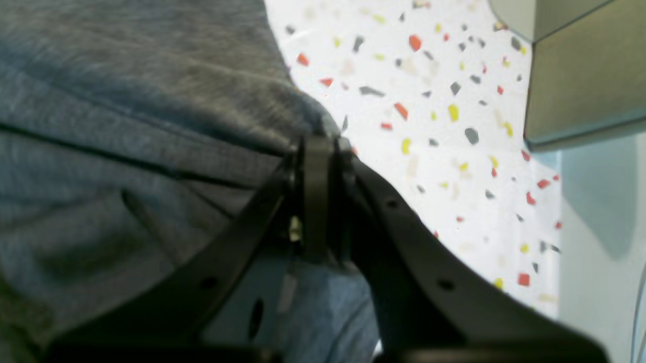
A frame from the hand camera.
(1) how far away is the spot at [82, 254] from the camera in this shot
(Unit: centimetres) Number only.
Solution: 11.2
(2) how far away is the spot at [159, 234] from the camera in this shot
(Unit: centimetres) Number only.
Solution: 12.3
(3) how far away is the spot at [512, 226] from the camera in this shot
(Unit: centimetres) Number only.
Solution: 21.8
(4) how far away is the spot at [171, 212] from the camera in this shot
(Unit: centimetres) Number only.
Solution: 12.5
